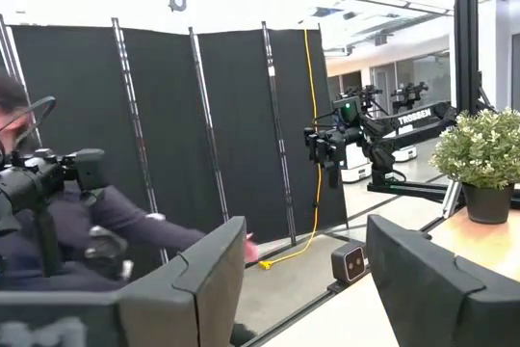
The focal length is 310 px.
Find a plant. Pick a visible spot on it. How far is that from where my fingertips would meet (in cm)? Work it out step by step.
Where the fingertips would meet: pixel (305, 228), depth ≈ 10.9 cm
Plant: pixel (492, 153), depth ≈ 52.2 cm
Forward = object depth − fingertip depth = 52.2 − 10.9 = 41.3 cm
Right of the fingertips ≈ 35.8 cm
Down from the fingertips ≈ -5.5 cm
Total distance = √(forward² + right² + down²) = √(41.3² + 35.8² + (-5.5)²) = 54.9 cm
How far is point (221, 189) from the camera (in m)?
2.250
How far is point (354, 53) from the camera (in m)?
4.297
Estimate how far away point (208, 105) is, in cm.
217.3
